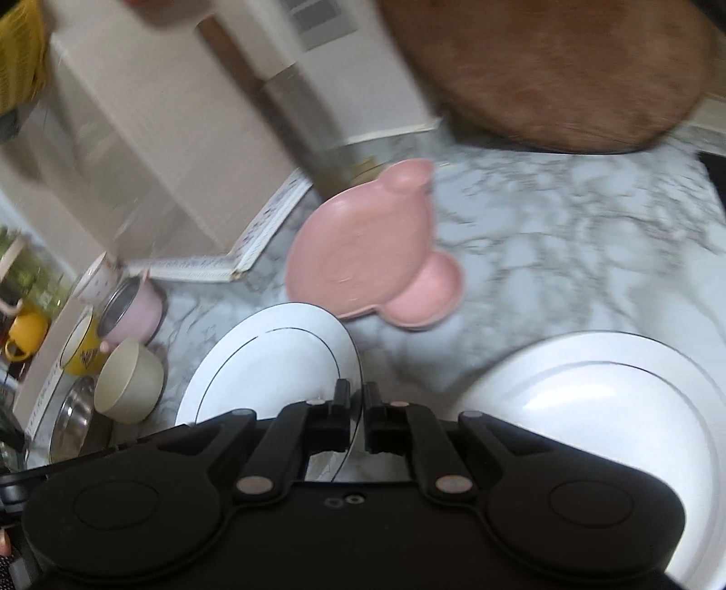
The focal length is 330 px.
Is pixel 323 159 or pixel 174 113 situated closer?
pixel 174 113

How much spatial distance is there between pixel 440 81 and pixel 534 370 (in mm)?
309

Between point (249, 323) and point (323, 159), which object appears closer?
point (249, 323)

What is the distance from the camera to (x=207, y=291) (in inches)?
15.77

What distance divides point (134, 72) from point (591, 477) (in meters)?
0.396

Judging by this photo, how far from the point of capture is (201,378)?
0.221m

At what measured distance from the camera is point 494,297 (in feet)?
0.823

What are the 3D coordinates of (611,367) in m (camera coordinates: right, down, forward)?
(0.146, 0.034, 0.151)

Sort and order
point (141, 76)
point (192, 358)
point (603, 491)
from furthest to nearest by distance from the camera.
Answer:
point (192, 358)
point (141, 76)
point (603, 491)

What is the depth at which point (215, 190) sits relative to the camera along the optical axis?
312mm

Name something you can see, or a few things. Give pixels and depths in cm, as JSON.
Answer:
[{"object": "desk", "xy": [566, 253], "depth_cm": 24.1}]

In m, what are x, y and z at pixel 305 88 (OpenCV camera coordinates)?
(-0.065, -0.275, 0.354)

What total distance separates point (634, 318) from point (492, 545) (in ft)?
0.757

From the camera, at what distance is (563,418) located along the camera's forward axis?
0.525 feet

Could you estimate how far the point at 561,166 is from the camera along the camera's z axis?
0.303 meters

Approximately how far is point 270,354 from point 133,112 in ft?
0.847

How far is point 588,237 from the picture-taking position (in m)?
0.239

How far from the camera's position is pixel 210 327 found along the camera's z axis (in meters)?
0.400
